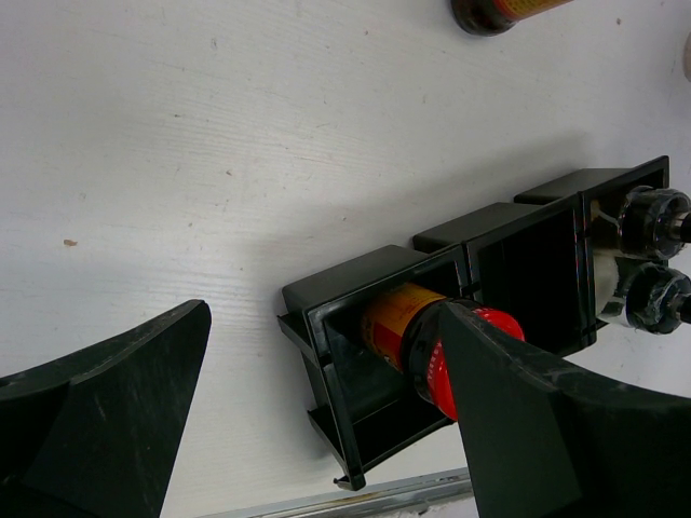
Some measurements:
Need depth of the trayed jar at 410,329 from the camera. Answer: 9.8 in
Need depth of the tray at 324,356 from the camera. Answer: 10.1 in
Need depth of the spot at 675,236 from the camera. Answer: 12.8 in
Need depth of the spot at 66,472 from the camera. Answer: 3.0 in
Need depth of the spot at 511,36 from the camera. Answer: 14.5 in
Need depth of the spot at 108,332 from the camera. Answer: 10.8 in
